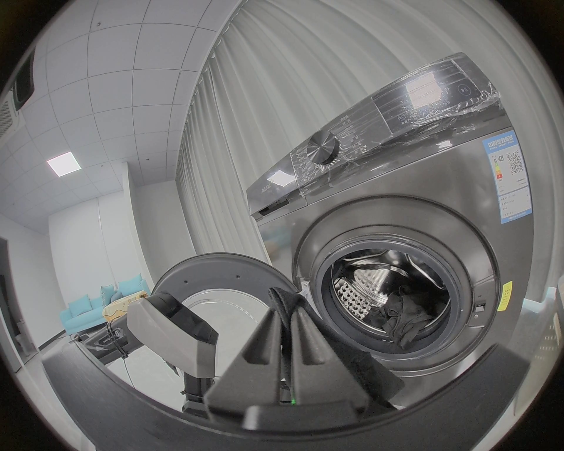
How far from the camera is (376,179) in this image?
0.669ft

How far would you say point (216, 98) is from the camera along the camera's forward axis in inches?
46.38

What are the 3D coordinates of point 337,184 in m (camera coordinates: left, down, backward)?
(-0.096, -0.072, -0.252)

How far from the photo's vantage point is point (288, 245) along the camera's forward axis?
0.395 meters

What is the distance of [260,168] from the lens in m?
0.991

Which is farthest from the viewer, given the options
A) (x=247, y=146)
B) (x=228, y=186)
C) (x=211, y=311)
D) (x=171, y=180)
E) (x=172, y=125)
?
(x=171, y=180)

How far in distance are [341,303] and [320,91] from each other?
93.9 centimetres

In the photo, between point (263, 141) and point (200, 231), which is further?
point (200, 231)

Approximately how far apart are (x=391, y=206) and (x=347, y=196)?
74 mm

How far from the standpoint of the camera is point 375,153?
190 mm

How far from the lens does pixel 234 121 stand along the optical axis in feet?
3.469

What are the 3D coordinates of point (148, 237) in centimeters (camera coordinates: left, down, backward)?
(318.0, 29.8, -289.0)

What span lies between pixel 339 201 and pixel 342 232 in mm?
66

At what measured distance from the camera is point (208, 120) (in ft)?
4.603

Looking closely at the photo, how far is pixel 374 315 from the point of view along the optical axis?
0.459m

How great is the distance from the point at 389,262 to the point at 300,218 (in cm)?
40.7

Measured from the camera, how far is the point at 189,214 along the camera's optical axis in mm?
2992

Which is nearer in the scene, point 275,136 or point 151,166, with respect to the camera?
point 275,136

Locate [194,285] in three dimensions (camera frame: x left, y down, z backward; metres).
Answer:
(0.209, 0.142, -0.315)

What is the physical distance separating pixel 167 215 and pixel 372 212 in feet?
14.280

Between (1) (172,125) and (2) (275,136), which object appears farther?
(1) (172,125)

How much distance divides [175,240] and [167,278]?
3.812m

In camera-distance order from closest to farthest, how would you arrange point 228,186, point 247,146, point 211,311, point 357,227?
point 357,227, point 211,311, point 247,146, point 228,186
